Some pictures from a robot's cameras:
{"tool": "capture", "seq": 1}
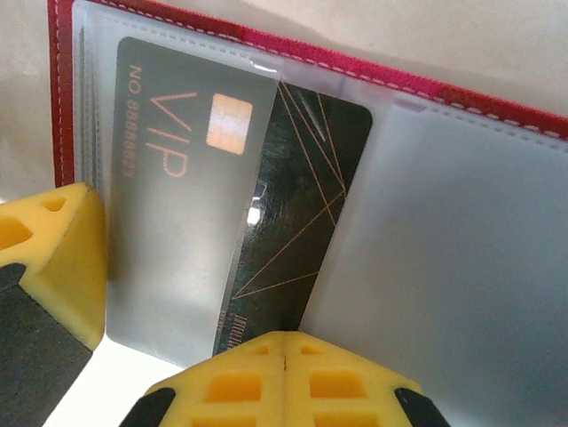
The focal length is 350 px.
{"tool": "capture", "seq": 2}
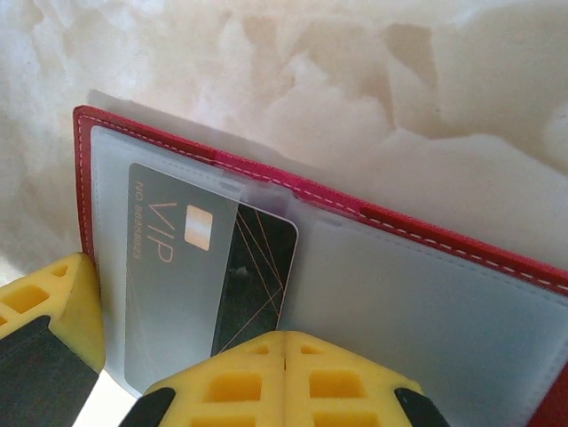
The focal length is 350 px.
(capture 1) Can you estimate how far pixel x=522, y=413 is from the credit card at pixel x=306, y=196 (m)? 0.066 metres.
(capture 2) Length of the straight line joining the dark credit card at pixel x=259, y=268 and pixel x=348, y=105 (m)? 0.047 metres.
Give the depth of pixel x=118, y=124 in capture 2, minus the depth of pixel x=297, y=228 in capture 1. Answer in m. 0.032 metres.
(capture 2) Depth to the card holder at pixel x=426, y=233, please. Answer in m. 0.077 metres.
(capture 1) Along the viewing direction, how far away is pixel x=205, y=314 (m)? 0.096 metres.
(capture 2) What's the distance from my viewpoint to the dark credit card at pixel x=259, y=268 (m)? 0.094 metres.
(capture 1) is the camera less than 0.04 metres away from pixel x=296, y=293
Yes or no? No.
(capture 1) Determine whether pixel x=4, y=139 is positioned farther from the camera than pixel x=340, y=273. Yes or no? Yes.
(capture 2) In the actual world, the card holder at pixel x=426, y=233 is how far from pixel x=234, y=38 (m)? 0.068 metres.
